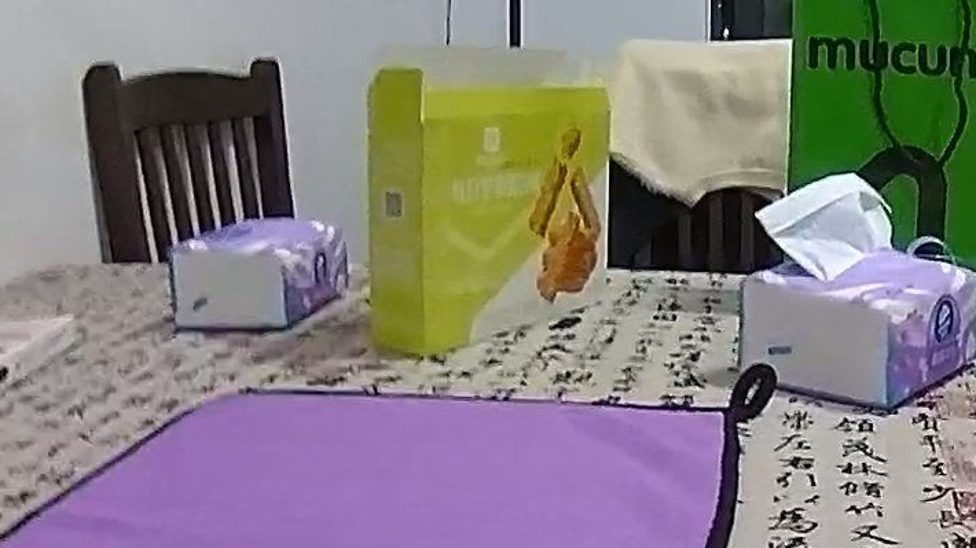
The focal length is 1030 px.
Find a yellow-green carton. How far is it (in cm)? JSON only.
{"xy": [484, 143], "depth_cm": 63.2}
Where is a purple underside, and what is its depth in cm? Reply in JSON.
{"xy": [300, 521], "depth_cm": 39.0}
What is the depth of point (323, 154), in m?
1.64
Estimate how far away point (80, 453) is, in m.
0.46
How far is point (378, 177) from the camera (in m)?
0.61
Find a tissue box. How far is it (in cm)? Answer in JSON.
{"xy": [866, 335], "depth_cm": 52.6}
